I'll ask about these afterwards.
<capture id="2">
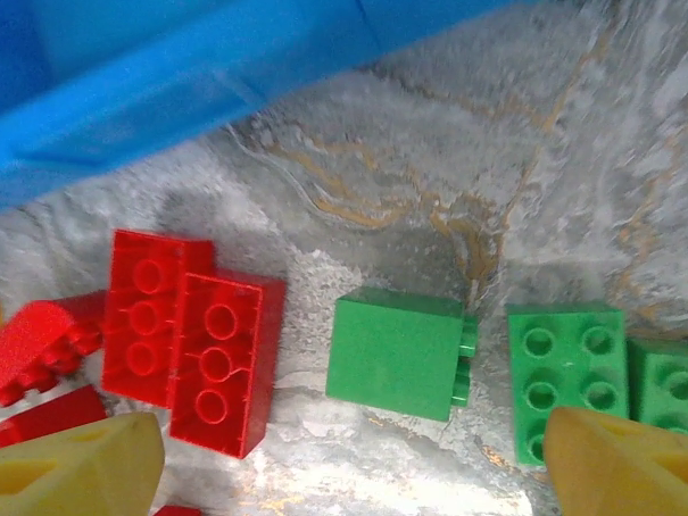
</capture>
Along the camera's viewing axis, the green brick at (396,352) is 131 mm out.
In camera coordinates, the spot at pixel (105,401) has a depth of 201 mm.
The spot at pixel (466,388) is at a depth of 132 mm.
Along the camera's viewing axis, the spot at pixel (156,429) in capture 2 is 93 mm out.
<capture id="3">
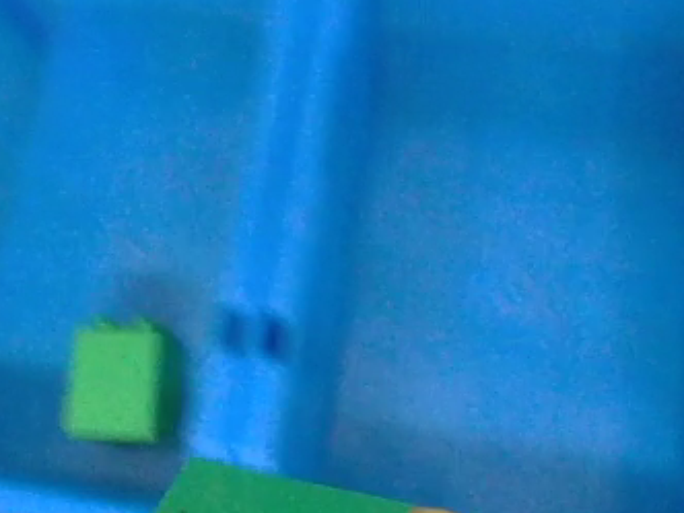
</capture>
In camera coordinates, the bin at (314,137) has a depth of 217 mm.
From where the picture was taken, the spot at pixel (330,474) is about 297 mm away.
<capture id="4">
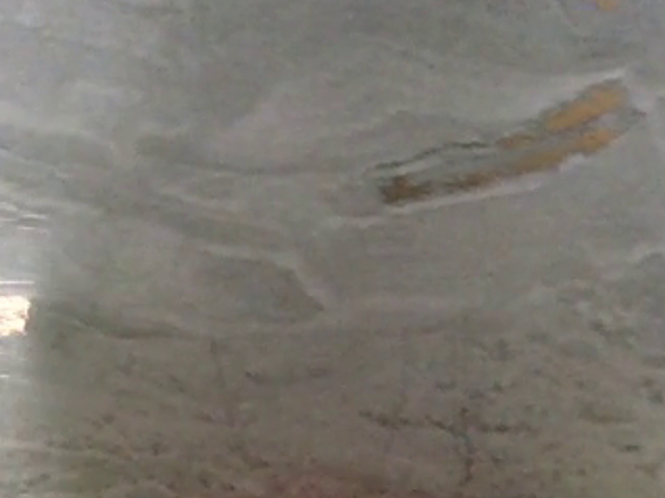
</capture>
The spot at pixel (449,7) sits 71 mm from the camera.
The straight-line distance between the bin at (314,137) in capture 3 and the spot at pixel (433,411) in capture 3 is 131 mm.
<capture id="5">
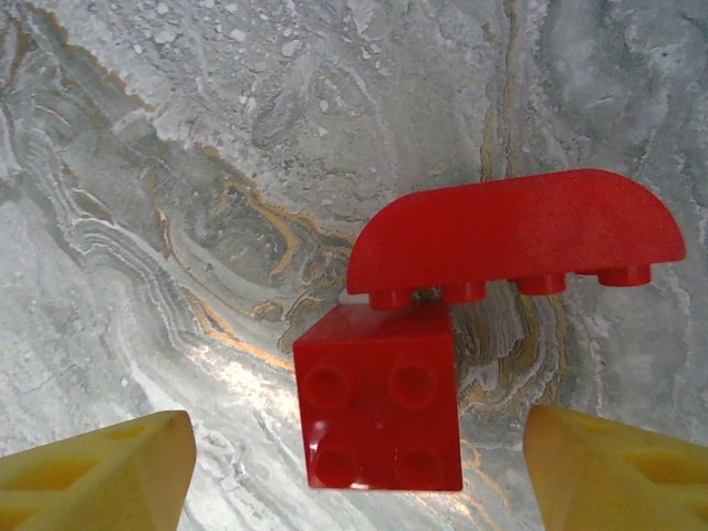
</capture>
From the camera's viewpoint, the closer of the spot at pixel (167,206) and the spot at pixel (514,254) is the spot at pixel (514,254).
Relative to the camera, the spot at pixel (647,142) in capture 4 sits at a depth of 74 mm.
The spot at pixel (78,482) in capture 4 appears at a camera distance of 92 mm.
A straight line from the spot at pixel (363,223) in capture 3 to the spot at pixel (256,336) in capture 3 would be 129 mm long.
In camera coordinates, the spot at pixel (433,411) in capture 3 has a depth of 303 mm.
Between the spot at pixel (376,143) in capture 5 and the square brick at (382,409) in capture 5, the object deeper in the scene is the spot at pixel (376,143) in capture 5.
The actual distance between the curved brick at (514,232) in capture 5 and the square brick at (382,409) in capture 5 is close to 42 mm.
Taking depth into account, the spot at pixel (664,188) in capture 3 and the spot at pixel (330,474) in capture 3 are 169 mm apart.
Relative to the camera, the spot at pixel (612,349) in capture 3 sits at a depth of 306 mm.
